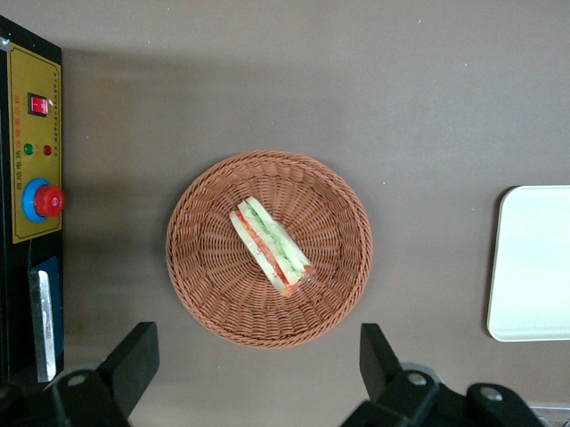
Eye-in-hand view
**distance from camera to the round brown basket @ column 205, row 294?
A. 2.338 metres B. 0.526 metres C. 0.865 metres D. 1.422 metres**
B

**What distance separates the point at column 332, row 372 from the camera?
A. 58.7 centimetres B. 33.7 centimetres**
A

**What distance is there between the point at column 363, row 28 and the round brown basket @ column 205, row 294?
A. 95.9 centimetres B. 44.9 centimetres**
B

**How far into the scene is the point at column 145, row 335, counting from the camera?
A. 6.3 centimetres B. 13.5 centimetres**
B

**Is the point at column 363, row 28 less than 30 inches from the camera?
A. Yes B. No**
A

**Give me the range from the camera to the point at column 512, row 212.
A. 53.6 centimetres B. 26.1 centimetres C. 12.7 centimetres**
A

